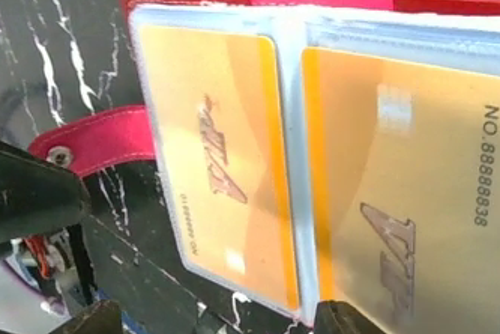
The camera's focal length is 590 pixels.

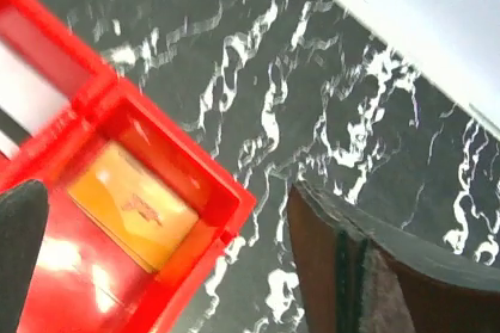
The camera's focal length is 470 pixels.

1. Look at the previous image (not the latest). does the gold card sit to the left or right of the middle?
right
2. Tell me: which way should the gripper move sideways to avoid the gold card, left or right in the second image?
right
